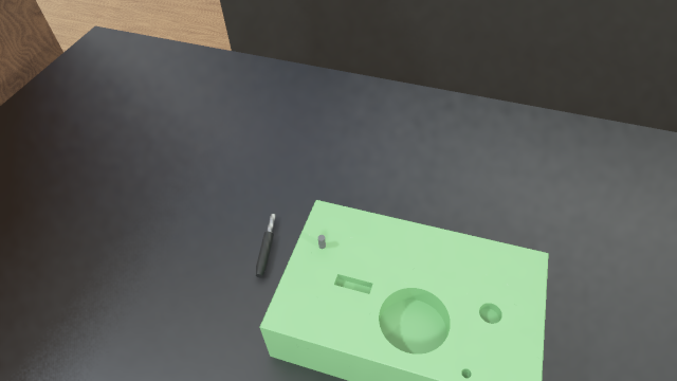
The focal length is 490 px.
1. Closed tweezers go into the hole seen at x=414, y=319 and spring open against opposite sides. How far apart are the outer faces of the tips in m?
0.04 meters
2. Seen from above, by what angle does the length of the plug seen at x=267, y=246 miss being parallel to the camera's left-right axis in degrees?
84 degrees
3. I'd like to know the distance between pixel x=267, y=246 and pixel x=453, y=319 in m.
0.14 meters
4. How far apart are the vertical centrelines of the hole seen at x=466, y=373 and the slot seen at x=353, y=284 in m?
0.08 meters
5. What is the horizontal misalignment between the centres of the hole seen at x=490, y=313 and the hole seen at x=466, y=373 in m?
0.04 meters
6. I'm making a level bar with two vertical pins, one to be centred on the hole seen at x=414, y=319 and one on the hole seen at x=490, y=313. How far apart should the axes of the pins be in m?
0.04 meters
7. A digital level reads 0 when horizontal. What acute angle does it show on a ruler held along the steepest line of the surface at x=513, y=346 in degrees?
0 degrees
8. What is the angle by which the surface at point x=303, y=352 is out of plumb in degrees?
0 degrees
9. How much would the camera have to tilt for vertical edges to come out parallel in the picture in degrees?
50 degrees
